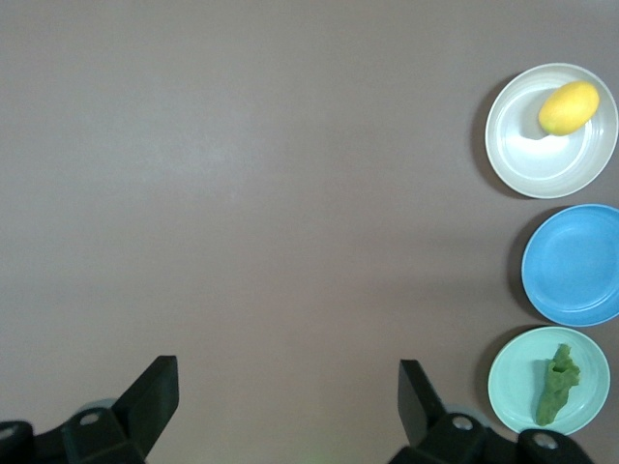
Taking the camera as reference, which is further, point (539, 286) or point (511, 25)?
point (539, 286)

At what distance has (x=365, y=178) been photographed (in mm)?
594

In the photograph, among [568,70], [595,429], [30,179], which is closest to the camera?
[568,70]

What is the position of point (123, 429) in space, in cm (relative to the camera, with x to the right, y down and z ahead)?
(-5.8, 5.9, 11.3)

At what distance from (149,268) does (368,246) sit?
0.362 meters

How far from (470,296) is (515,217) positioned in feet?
0.482

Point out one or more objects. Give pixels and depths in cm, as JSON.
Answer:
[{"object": "cream plate", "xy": [541, 159], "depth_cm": 58.0}, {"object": "empty blue plate", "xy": [573, 264], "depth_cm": 59.9}, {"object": "mint plate", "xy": [512, 382], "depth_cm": 62.5}, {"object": "lettuce", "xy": [558, 388], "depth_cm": 61.0}, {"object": "lemon", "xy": [567, 106], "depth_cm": 51.6}]

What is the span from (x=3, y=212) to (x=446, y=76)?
742mm

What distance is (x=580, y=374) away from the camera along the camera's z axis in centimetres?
62.0

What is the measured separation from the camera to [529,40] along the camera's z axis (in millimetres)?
562

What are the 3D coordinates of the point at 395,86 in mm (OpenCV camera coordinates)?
(127, -231, 575)

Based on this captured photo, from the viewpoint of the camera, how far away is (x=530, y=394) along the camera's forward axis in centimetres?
62.9

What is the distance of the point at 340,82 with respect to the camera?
0.576 metres

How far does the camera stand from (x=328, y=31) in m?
0.566

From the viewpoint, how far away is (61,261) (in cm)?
62.0

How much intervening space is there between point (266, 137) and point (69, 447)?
0.534 meters

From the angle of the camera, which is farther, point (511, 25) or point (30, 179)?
point (30, 179)

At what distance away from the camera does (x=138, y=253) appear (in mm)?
616
